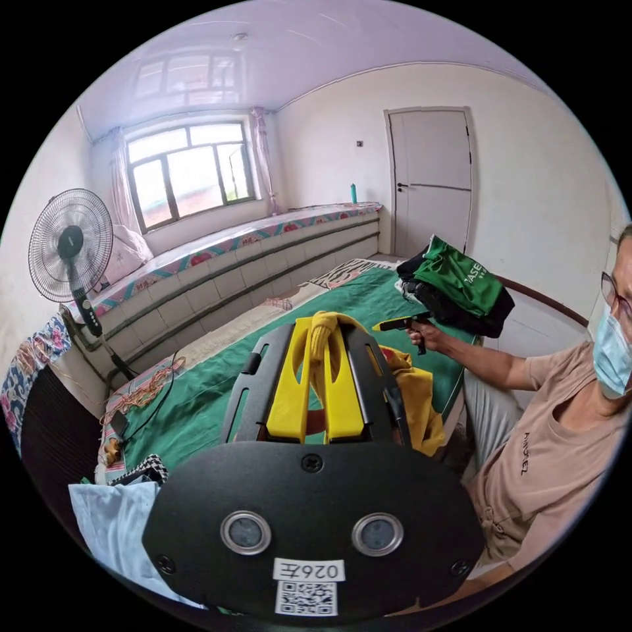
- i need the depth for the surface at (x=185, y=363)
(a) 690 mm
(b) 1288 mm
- a
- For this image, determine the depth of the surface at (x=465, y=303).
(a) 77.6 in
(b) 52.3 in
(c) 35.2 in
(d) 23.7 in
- d
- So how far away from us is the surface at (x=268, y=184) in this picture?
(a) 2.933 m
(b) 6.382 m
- a
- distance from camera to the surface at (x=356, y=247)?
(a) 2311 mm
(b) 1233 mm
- a
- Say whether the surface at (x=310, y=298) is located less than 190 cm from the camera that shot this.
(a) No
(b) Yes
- b
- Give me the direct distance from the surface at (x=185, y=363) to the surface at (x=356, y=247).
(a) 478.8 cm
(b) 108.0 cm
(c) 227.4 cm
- c
